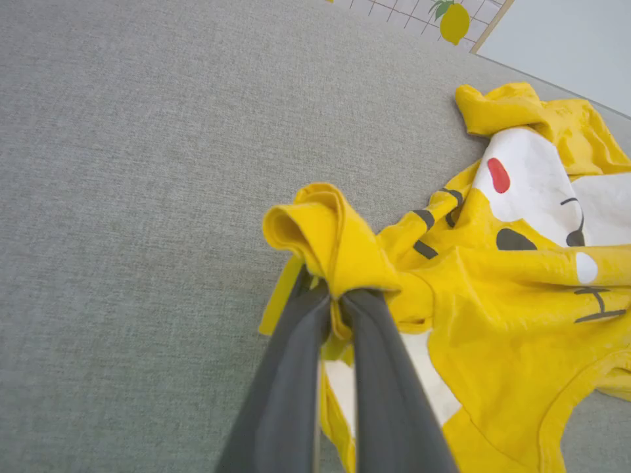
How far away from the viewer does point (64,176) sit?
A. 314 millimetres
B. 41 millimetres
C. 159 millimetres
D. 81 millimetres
C
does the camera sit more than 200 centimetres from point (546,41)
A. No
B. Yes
A
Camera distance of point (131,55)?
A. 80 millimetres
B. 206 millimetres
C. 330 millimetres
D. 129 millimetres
B
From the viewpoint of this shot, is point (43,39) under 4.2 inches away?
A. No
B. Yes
A
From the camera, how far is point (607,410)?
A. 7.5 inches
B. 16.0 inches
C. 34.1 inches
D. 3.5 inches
A
